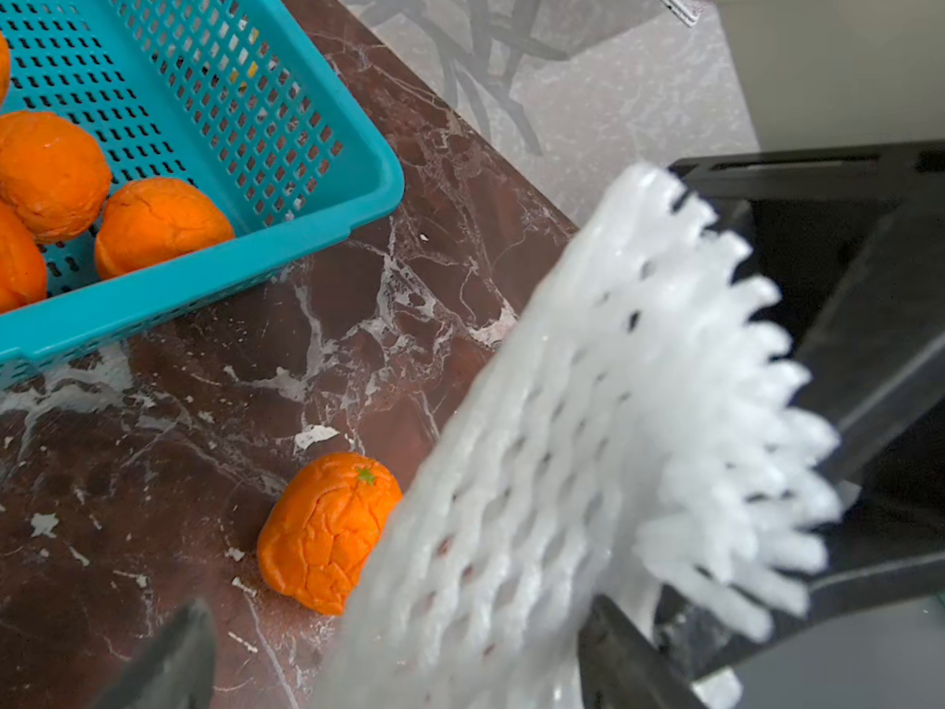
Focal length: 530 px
in terms of distance from the camera, is the bright orange located at [327, 521] farther or closer than the teal basket located at [158, 45]?
Closer
Judging by the photo, is the teal basket located at [158, 45] more to the left or more to the right than the bright orange located at [327, 521]?
Left
